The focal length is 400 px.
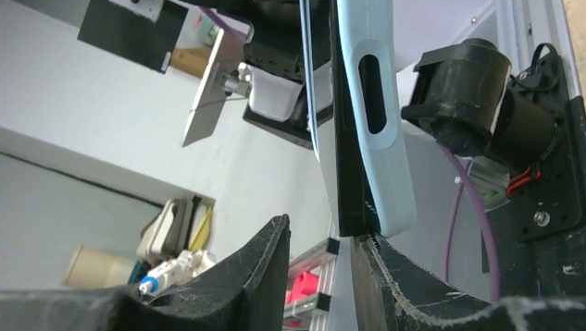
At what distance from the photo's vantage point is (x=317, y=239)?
2827 millimetres

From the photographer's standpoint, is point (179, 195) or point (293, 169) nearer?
point (179, 195)

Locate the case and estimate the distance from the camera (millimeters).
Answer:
(381, 158), 102 millimeters

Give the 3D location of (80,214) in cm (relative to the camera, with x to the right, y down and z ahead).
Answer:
(-132.7, 30.5, 259.2)

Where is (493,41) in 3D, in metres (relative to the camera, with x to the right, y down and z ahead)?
(0.274, -0.170, 0.530)

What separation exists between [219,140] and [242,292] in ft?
9.256

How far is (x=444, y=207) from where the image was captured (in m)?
0.493

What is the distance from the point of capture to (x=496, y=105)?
0.319m

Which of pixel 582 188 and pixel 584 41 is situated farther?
pixel 584 41

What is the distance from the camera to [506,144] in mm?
352

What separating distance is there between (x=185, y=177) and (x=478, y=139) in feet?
8.079

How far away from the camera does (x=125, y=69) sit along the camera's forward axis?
2.818 metres

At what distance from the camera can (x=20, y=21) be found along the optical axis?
107.42 inches

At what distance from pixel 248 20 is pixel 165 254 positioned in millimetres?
2336

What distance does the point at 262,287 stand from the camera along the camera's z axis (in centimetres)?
8.5

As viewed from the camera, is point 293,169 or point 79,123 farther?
point 293,169

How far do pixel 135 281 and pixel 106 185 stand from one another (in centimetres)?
72.4

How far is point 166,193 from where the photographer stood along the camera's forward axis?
2675 millimetres
